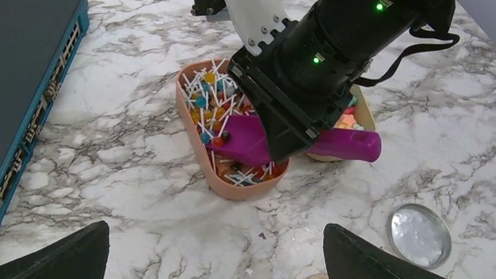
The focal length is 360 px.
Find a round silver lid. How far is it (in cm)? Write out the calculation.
Location: (418, 235)
Edges: (390, 218), (449, 252)
Span in pixels = √((449 - 390)² + (252 - 218)²) = 68 px
Real span ≈ 8.7 cm
Distance = focal length · real span / span in pixels = 360 · 8.7 / 68 = 46.1 cm
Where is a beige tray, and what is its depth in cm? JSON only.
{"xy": [225, 190], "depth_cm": 42.0}
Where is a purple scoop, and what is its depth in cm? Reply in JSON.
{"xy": [246, 147], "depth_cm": 40.5}
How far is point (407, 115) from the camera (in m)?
0.558
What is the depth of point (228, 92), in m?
0.479
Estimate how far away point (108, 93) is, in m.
0.479
